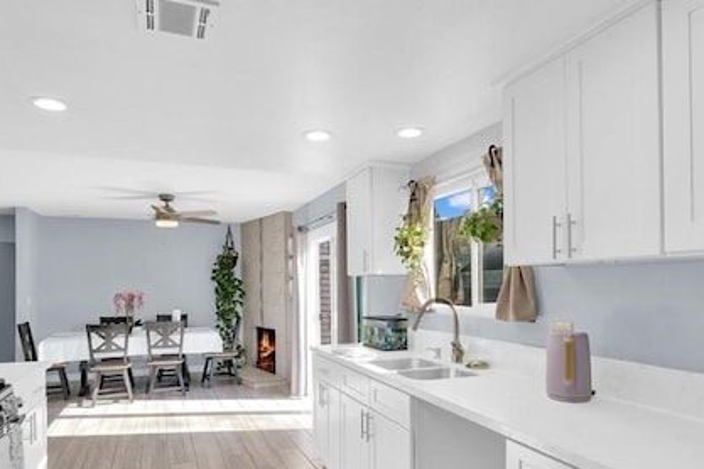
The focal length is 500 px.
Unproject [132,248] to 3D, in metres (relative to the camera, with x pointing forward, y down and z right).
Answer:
(7.39, 0.23, -3.27)

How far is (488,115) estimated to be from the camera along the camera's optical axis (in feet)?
9.17

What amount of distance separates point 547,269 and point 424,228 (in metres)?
1.17

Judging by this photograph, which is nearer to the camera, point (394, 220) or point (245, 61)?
point (245, 61)

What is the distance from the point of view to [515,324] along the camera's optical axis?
2.68 metres

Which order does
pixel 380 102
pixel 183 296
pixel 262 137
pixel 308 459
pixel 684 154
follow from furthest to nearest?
pixel 183 296 → pixel 308 459 → pixel 262 137 → pixel 380 102 → pixel 684 154

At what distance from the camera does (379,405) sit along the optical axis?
2577 millimetres

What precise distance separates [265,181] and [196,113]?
2.22 m

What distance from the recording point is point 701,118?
1.50 m

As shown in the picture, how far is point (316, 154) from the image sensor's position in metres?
3.52

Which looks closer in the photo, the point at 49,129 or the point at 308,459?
the point at 49,129

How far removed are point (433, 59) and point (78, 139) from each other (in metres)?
2.24

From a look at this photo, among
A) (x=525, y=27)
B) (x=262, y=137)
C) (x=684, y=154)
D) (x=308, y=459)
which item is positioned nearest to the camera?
(x=684, y=154)

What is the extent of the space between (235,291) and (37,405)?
4670mm

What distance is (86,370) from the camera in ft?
18.7

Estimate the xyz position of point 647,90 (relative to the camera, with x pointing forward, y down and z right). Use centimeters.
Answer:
(167, -46, 95)

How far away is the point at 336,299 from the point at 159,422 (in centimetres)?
217

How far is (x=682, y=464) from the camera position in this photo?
1311mm

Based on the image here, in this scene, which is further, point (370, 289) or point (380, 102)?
point (370, 289)

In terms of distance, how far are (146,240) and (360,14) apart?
21.4ft

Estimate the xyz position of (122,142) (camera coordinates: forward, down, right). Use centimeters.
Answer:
(318, -57, -145)

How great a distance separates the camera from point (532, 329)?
8.40 ft

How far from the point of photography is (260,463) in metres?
3.70
